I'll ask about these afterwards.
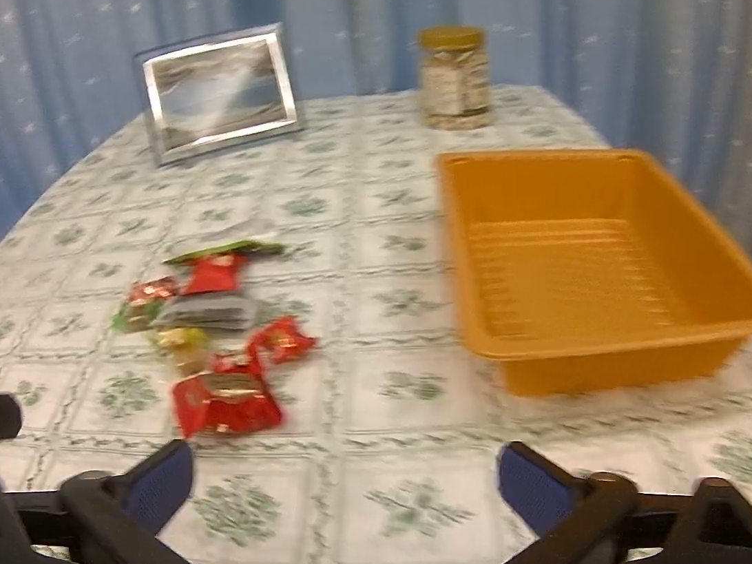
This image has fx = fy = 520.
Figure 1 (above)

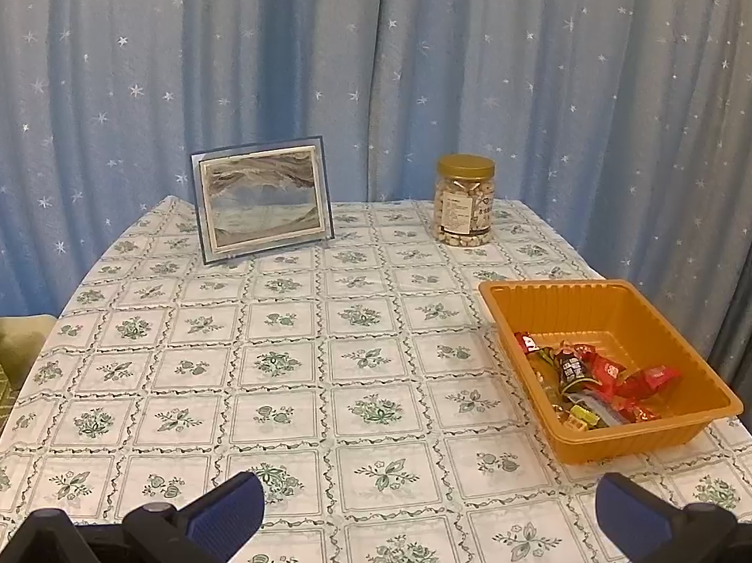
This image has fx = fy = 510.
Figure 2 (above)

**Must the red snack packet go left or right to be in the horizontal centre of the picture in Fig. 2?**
left

